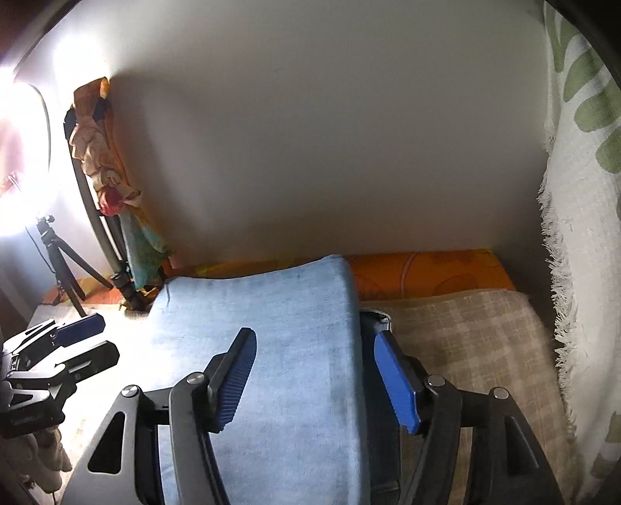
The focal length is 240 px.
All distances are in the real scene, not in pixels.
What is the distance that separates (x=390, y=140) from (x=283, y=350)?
217 millimetres

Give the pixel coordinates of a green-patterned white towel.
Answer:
(582, 232)

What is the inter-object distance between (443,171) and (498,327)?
0.611 feet

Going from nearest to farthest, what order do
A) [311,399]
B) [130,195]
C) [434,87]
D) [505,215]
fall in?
[311,399] → [434,87] → [130,195] → [505,215]

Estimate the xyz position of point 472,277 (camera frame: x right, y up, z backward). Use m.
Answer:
(0.210, -0.013, -0.265)

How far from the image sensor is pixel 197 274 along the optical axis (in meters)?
0.33

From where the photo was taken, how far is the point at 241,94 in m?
0.18

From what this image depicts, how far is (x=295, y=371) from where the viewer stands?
0.15m

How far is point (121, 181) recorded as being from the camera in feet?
0.62

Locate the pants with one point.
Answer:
(280, 330)

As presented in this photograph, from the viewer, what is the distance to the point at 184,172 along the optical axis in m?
0.24

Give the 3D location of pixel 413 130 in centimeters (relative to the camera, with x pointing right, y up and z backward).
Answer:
(10.1, 13.8, -19.9)

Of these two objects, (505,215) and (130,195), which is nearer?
(130,195)

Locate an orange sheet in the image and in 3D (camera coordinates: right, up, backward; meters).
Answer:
(427, 272), at (0.147, -0.006, -0.284)

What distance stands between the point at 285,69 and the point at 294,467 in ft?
1.00

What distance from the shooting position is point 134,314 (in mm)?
280

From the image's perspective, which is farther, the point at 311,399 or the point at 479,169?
the point at 479,169

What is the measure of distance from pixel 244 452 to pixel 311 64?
31.3 cm

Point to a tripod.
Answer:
[56,251]

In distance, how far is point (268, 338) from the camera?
177 millimetres

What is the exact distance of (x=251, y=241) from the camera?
30.5 cm
